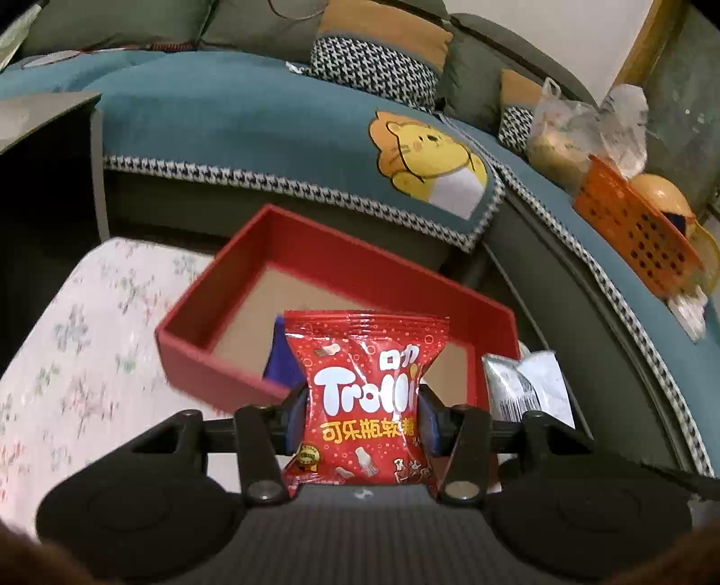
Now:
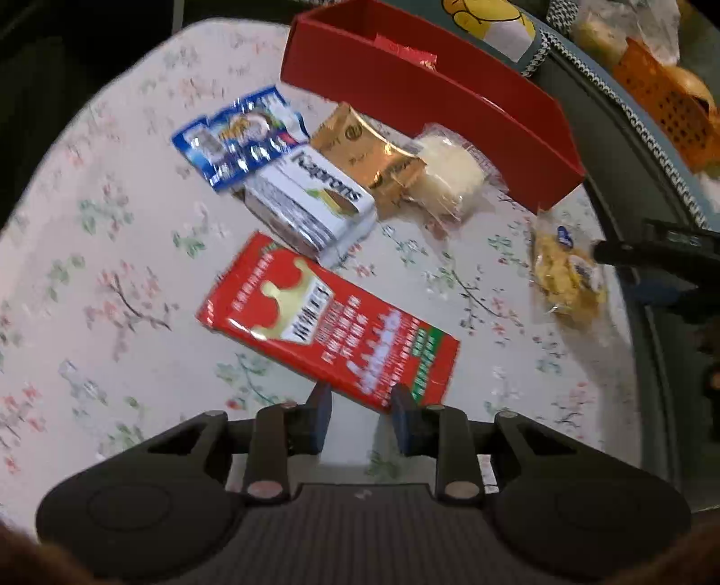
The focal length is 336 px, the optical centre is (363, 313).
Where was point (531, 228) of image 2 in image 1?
hidden
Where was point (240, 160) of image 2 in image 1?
hidden
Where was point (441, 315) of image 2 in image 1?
out of view
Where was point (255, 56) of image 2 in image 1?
[144, 329]
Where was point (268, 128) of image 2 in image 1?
hidden
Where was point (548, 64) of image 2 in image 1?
[503, 210]
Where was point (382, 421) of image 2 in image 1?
out of view
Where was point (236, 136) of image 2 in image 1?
hidden
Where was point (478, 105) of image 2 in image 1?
hidden
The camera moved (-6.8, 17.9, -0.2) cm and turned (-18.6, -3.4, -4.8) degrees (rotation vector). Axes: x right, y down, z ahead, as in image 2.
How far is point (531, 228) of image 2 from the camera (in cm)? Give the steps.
In image 1: hidden, so can't triangulate
Depth by eye ≈ 28.4 cm
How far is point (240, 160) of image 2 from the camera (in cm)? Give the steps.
In image 1: hidden, so can't triangulate
Depth by eye ≈ 19.2 cm
